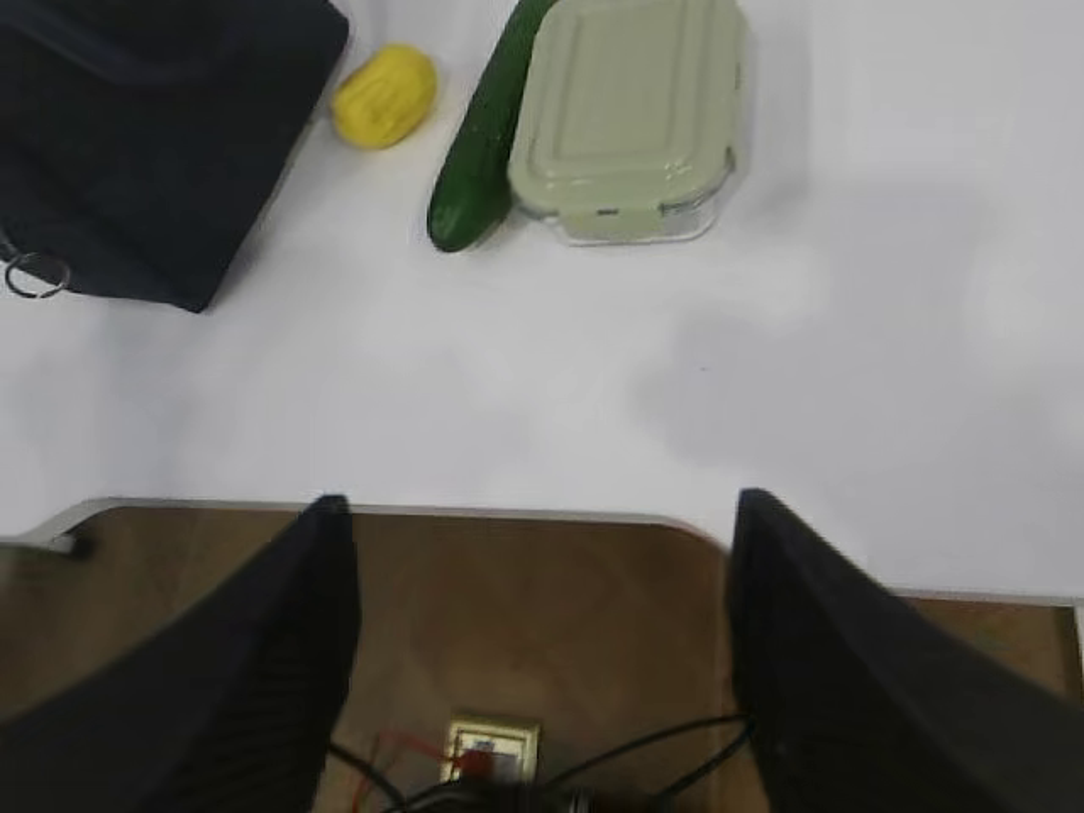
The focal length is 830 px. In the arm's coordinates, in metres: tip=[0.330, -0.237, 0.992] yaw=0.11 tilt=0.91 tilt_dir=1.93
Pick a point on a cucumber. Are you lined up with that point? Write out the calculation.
Cucumber: pixel (471, 193)
Where the gripper would land if lowered straight down: (706, 686)
Gap right in the image ≈ -0.093 m
Gap up in the image ≈ 0.237 m
Image right, in the arm's axes = (cos(yaw), sin(yaw)) = (cos(0.11), sin(0.11)) = (0.994, 0.110)
Image up, in the arm's axes = (-sin(yaw), cos(yaw)) = (-0.110, 0.994)
Move = gap right · image right + gap up · image up = -0.093 · (0.994, 0.110) + 0.237 · (-0.110, 0.994) = (-0.119, 0.225) m
Goal = tip + move = (0.330, -0.237) + (-0.119, 0.225) = (0.211, -0.012) m
Distance to move = √((-0.119)² + 0.225²) = 0.255 m
Lined up (within 0.02 m)? 0.255 ≥ 0.02, so no
